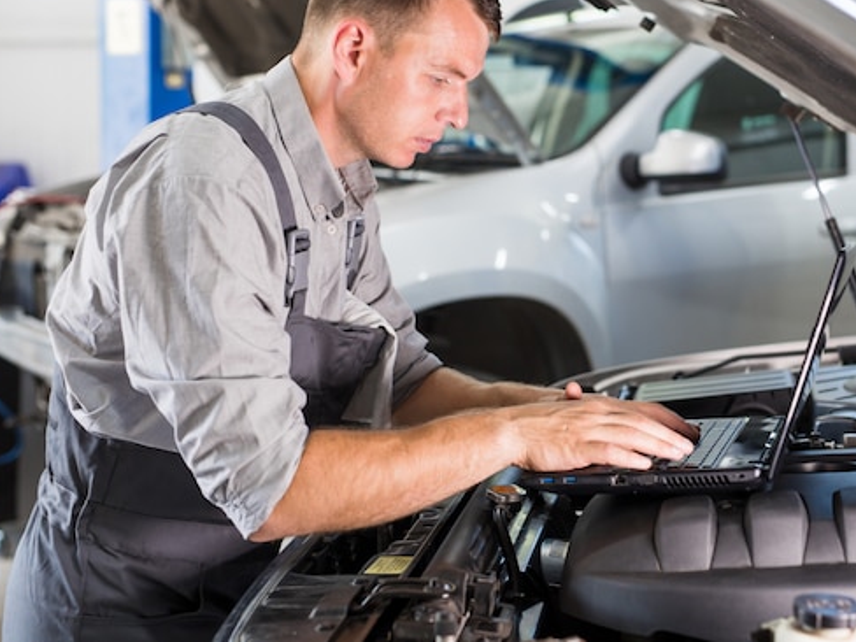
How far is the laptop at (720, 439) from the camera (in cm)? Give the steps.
Edges: (523, 486), (855, 249)
Physical size ~ 46.9 cm
Size in the image = sqrt((855 - 523)**2 + (486 - 249)**2) = 408 px
Focal length ~ 1360 px
Distance from the camera = focal length * physical size / size in the image = 1360 * 46.9 / 408 = 156.3 cm
